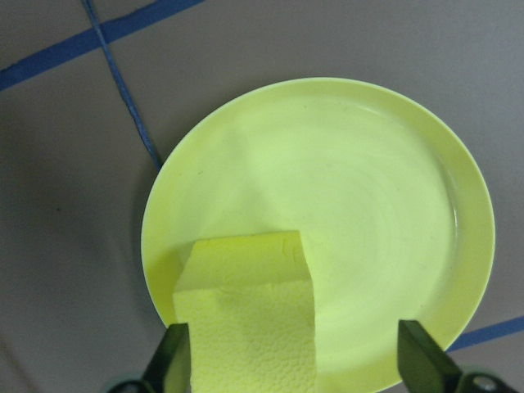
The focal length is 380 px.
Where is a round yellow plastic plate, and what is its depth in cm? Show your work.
Location: (393, 212)
Edge pixels: (169, 158), (481, 296)
Span in pixels = sqrt((481 - 169)**2 + (296 - 158)**2) = 341 px
Physical span ~ 20.4 cm
Distance = focal length * physical span / span in pixels = 380 * 20.4 / 341 = 22.7 cm
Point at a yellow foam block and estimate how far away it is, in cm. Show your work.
Location: (250, 327)
Edge pixels: (176, 316), (313, 311)
Span in pixels = sqrt((313 - 176)**2 + (316 - 311)**2) = 137 px
Physical span ~ 6.5 cm
Distance = focal length * physical span / span in pixels = 380 * 6.5 / 137 = 18.0 cm
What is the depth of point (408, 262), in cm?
23.5
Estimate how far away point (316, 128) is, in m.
0.214
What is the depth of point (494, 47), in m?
0.206
